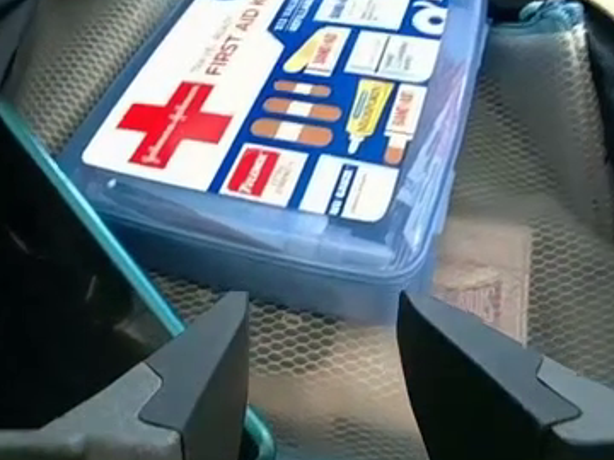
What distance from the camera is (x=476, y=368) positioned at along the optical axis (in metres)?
0.076

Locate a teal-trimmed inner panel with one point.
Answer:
(99, 237)

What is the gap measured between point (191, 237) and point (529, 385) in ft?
0.429

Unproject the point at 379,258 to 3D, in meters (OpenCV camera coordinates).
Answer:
(0.022, 0.009, 0.172)

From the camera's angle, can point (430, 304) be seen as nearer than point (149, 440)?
No

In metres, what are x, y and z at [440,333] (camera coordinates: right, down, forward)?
(0.020, 0.016, 0.086)

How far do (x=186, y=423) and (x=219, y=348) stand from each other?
0.019 meters

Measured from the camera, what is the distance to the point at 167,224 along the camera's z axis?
183 millimetres

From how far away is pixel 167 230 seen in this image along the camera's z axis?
183mm

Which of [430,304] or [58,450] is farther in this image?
[430,304]

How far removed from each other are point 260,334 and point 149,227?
5.4 cm

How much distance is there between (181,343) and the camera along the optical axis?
0.078 m

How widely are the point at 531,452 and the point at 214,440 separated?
0.124 ft

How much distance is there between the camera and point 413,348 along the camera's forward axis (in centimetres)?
9.8

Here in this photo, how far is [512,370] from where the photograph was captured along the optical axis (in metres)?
0.074

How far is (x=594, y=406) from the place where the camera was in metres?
0.065

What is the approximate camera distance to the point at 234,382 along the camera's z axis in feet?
0.269
